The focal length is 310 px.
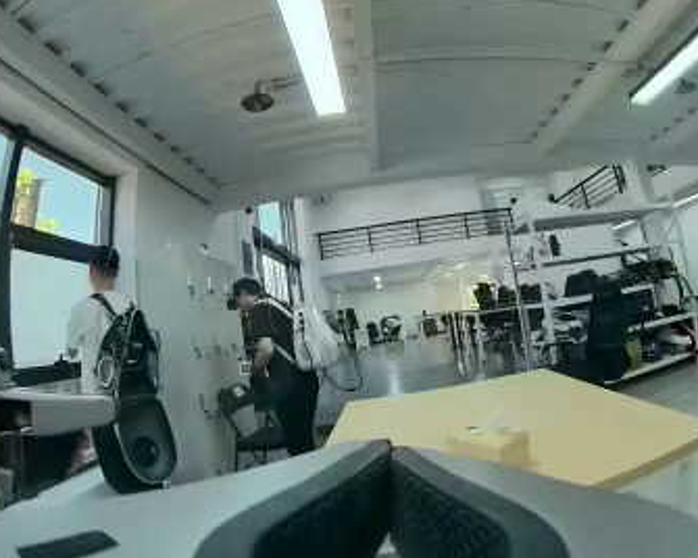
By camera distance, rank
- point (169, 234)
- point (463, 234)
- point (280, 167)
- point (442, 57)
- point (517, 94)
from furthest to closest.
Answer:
point (463, 234) > point (280, 167) > point (169, 234) > point (517, 94) > point (442, 57)

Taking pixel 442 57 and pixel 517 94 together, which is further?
pixel 517 94

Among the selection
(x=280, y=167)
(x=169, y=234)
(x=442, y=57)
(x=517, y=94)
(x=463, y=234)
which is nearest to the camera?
(x=442, y=57)

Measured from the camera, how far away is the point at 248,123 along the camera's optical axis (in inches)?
97.62

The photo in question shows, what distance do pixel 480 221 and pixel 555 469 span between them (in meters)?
4.58

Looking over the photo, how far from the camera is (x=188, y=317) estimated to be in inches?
83.79

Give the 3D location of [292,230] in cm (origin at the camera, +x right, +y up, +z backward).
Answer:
(-87.2, 75.2, -486.8)

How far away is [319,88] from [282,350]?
5.080ft

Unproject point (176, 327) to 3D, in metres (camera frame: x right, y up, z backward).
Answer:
(-1.209, -0.328, -2.099)

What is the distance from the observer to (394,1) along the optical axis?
1.44 m

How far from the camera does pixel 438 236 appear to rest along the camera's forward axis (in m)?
4.63

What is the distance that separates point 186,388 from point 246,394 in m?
0.44

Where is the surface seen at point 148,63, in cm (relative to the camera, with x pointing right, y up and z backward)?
(-127.7, 132.2, -163.4)

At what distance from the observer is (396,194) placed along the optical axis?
4858 mm

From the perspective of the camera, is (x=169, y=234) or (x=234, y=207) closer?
(x=169, y=234)

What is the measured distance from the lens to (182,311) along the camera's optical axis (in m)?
2.11

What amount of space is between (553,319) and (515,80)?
82.35 inches

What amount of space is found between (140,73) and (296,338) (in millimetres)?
1974

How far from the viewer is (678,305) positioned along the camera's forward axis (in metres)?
2.31

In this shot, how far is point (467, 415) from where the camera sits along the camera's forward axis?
1.00 meters

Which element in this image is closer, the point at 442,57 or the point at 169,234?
the point at 442,57

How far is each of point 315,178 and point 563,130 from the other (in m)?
2.55

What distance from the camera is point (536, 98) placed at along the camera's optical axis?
7.478 ft
